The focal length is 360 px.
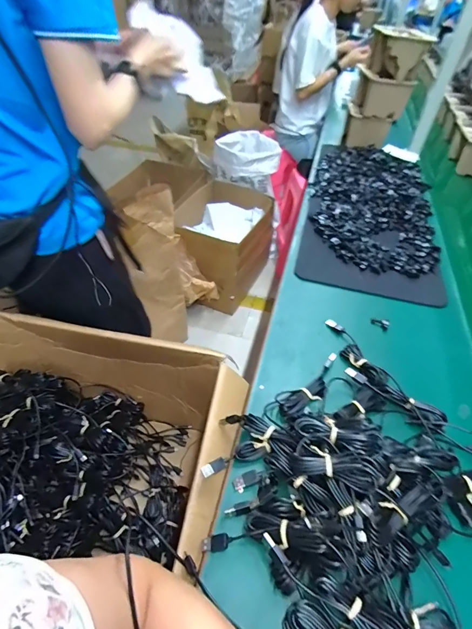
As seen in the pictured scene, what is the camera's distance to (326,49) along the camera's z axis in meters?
1.698

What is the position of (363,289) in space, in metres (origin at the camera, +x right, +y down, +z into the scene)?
(0.256, -0.049, 0.720)

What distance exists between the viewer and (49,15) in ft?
1.536

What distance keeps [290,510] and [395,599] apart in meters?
0.120

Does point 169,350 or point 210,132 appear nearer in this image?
point 169,350

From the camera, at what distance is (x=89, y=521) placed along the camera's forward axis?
1.885ft

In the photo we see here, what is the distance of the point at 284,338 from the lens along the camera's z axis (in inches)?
23.66

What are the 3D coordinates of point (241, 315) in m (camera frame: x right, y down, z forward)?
(0.026, 0.004, 1.661)

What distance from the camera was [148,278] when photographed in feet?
4.191

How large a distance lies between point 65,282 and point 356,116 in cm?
108.8

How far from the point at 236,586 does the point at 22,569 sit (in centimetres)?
22.7

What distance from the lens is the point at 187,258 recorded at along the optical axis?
1516mm

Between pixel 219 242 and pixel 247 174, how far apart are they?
1.833 feet

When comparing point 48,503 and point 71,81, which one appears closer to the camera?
point 71,81

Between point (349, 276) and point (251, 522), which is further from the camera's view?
point (349, 276)

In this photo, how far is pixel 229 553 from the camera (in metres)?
0.381

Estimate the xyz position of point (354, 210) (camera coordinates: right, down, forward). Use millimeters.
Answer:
(290, -257, 880)

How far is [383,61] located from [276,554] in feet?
4.395

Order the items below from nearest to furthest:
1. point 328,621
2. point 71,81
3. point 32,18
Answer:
1. point 328,621
2. point 32,18
3. point 71,81

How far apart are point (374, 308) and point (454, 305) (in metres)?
0.165

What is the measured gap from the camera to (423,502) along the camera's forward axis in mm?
365

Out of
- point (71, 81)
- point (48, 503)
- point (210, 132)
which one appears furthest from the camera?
point (210, 132)

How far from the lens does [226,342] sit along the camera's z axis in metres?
1.639
